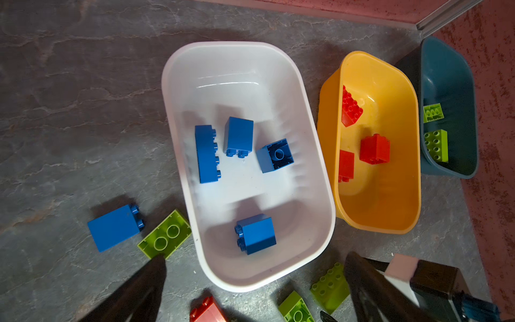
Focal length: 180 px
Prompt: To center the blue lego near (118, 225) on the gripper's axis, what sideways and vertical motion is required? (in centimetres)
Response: left: 14.2, down: 5.5

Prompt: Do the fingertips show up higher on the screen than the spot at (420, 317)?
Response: yes

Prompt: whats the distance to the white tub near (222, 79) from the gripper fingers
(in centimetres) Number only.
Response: 22.6

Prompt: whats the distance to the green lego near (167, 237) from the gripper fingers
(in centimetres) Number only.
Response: 14.8

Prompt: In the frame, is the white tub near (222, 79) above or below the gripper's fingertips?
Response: above

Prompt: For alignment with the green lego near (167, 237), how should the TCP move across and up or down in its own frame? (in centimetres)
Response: left: 9.7, down: 7.5

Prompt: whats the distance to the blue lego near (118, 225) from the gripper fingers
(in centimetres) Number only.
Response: 17.3

